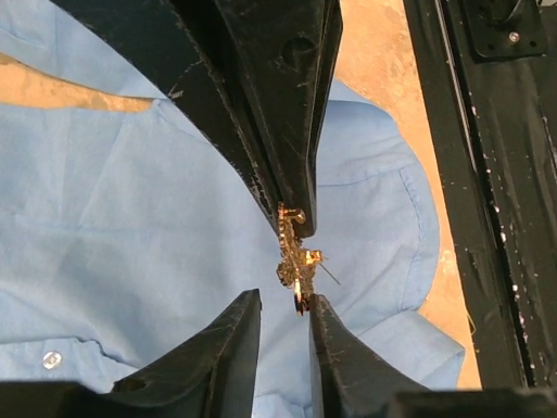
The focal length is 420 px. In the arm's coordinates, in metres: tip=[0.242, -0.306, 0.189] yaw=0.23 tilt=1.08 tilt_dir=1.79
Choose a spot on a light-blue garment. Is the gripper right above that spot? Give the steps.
Light-blue garment: at (108, 233)
Where the gripper would land: (286, 320)
Offset right in the picture ≈ -0.134 m
Offset up in the picture ≈ 0.062 m
Picture right, in the arm's axes = (cos(yaw), sin(yaw)) = (cos(0.23), sin(0.23)) = (0.974, 0.228)
Picture up, in the arm's axes = (-sin(yaw), cos(yaw)) = (-0.228, 0.974)
Move = offset right × picture right + offset up × picture up = -0.134 × (0.974, 0.228) + 0.062 × (-0.228, 0.974) = (-0.145, 0.030) m
New position = tip + move = (0.242, -0.306) + (-0.145, 0.030) = (0.097, -0.276) m
Length of the move = √((-0.145)² + 0.030²) = 0.148 m
Lined up (within 0.02 m)? 0.148 ≥ 0.02, so no
